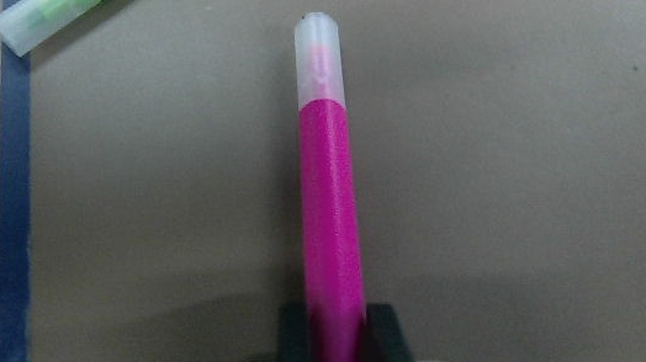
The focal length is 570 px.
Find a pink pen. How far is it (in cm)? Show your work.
Location: (332, 249)
Endpoints: (303, 220), (356, 217)
Apparent size = √((356 - 303)² + (220 - 217)²) = 53 px
Physical size ≈ 1.5 cm
Depth = focal length · physical size / apparent size = 570 · 1.5 / 53 = 16.1 cm
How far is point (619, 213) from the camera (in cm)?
17.6
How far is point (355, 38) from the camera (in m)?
0.209
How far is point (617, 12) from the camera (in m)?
0.214
